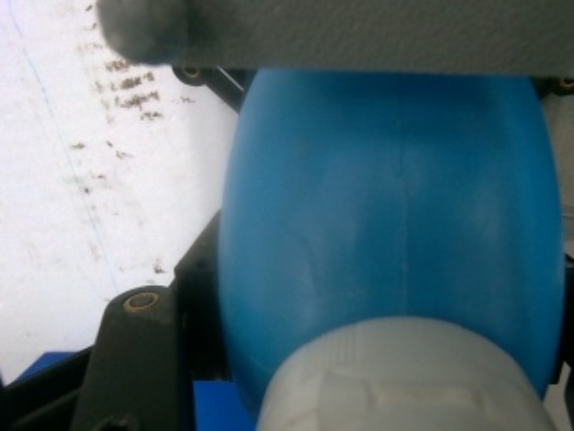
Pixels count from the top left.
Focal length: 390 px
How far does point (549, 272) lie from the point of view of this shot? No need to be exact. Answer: about 6 centimetres
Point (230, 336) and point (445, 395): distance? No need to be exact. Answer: about 4 centimetres
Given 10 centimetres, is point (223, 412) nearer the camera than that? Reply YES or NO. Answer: NO
